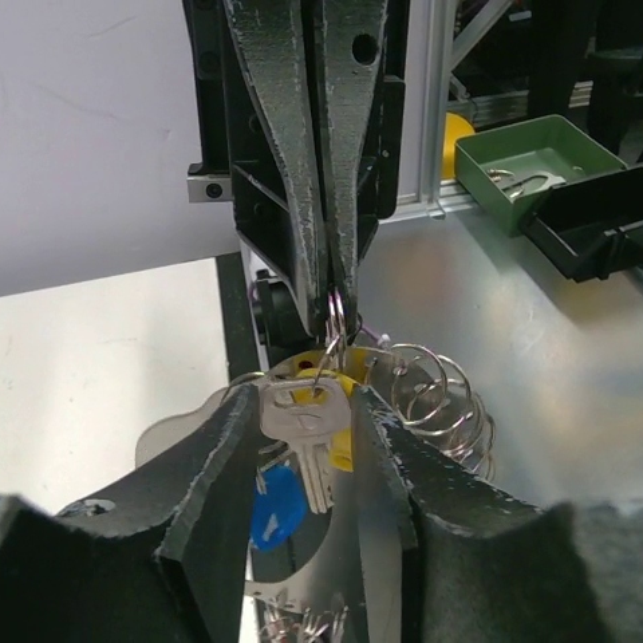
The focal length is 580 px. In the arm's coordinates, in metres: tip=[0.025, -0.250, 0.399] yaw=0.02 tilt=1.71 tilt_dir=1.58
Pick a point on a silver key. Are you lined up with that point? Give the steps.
Silver key: pixel (307, 432)
Spot straight below the gripper: (311, 432)
Error right in the picture ~ -0.002 m
Error up in the picture ~ 0.003 m
Picture right, in the arm's axes = (cos(yaw), sin(yaw)) = (cos(0.02), sin(0.02)) = (1.000, 0.020)
Picture up, in the arm's axes = (-sin(yaw), cos(yaw)) = (-0.020, 1.000)
Move = error right * picture right + error up * picture up = -0.002 * (1.000, 0.020) + 0.003 * (-0.020, 1.000) = (-0.002, 0.003) m
Target = tip + move = (0.025, -0.250) + (-0.002, 0.003) = (0.023, -0.247) m
Distance to move = sqrt((-0.002)**2 + 0.003**2) = 0.004 m
Lined up (within 0.02 m)? 0.004 < 0.02, so yes
